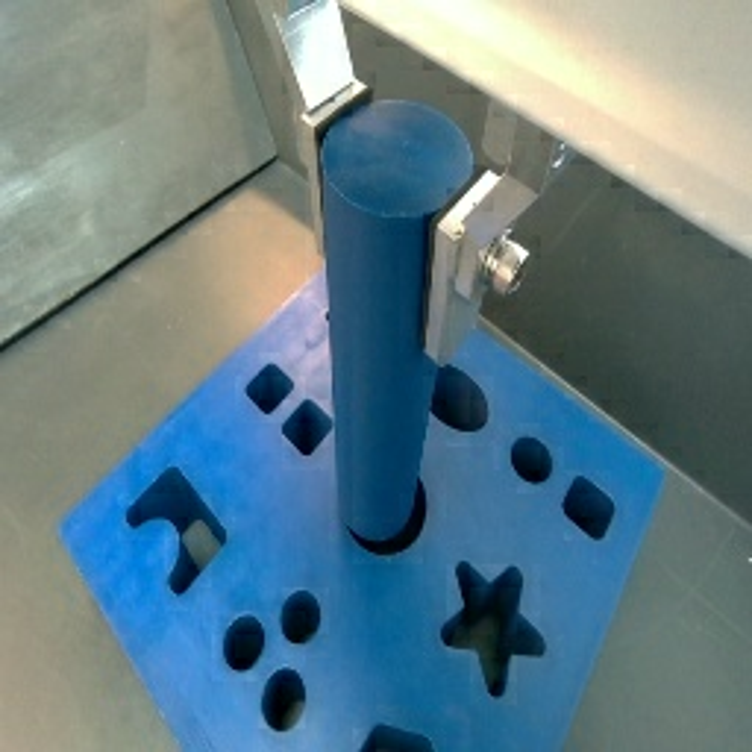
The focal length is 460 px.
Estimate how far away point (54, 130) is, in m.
0.378
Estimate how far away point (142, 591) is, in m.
0.216
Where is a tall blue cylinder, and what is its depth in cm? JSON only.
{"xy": [389, 168], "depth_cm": 11.0}
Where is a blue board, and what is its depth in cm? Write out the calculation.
Location: (392, 638)
Endpoints: (128, 462), (599, 643)
Apparent size = √((599 − 128)² + (643 − 462)²) = 505 px
Physical size ≈ 24.6 cm
Depth = focal length × physical size / apparent size = 460 × 24.6 / 505 = 22.4 cm
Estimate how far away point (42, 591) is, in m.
0.266
